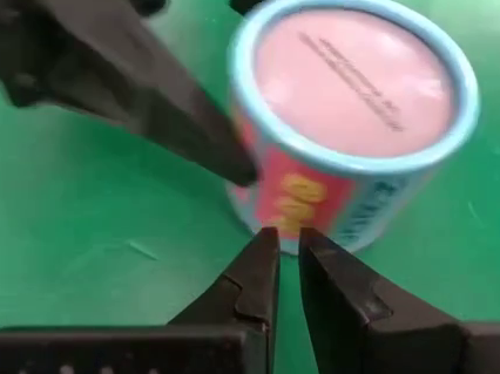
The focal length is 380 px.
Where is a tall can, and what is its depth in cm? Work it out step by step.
Pixel: (353, 86)
Edges: (234, 120), (477, 122)
Size in the image = sqrt((477 - 234)**2 + (122 - 120)**2) = 243 px
Actual size ~ 6.5 cm
Distance from the camera = focal length * actual size / size in the image = 380 * 6.5 / 243 = 10.2 cm
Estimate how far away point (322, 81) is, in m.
0.107
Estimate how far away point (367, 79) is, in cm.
10.9
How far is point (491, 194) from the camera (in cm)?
16.5
